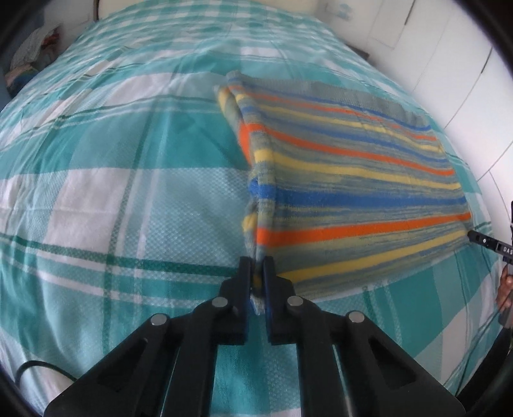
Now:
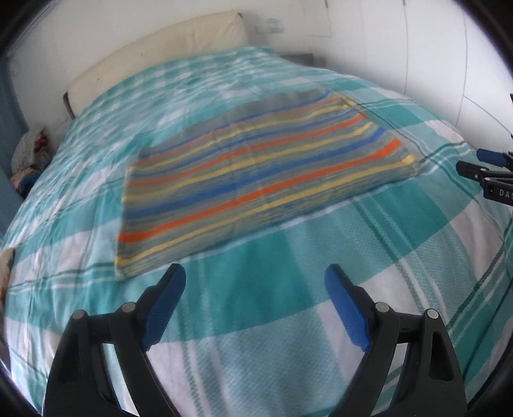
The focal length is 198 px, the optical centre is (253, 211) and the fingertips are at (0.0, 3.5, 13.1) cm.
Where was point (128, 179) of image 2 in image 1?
[251, 114]
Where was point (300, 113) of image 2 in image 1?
[414, 137]
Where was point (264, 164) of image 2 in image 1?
[415, 189]
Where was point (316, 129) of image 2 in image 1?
[432, 167]
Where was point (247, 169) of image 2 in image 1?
[407, 188]
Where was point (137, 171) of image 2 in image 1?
[257, 106]
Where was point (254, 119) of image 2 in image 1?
[388, 122]
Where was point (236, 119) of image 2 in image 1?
[368, 108]
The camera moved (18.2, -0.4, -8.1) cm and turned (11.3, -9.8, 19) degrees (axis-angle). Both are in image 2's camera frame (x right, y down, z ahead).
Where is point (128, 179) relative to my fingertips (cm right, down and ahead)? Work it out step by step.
Same point in image 1: (251, 114)
Lens distortion: too large to triangulate
Depth ≈ 25.0 cm
Right of the camera ≈ -18.6 cm
Down from the camera ≈ -4.7 cm
Offset = (right, down, depth) − fingertips = (-18.6, -4.7, 25.0) − (0.0, 3.5, 13.1) = (-18.6, -8.2, 11.9) cm
Between the fingers? no
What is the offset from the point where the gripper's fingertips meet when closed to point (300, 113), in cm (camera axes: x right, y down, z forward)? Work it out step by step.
Same point in image 1: (414, 137)
Lens distortion: too large to triangulate
Depth ≈ 29.4 cm
Right of the camera ≈ 7.7 cm
Down from the camera ≈ -16.3 cm
Offset = (right, down, depth) − fingertips = (7.7, -16.3, 29.4) − (0.0, 3.5, 13.1) = (7.7, -19.8, 16.3) cm
Between the fingers? no
